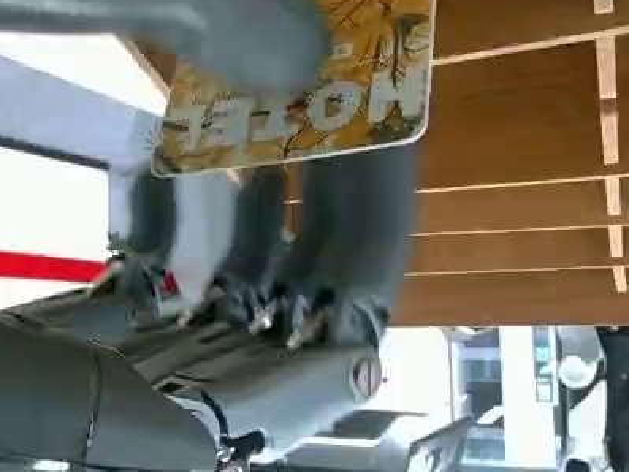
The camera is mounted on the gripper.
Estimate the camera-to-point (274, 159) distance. 11.6 cm
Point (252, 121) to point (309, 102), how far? 1.1 cm
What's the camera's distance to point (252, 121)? 12.2 cm
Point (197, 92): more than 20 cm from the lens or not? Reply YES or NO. NO
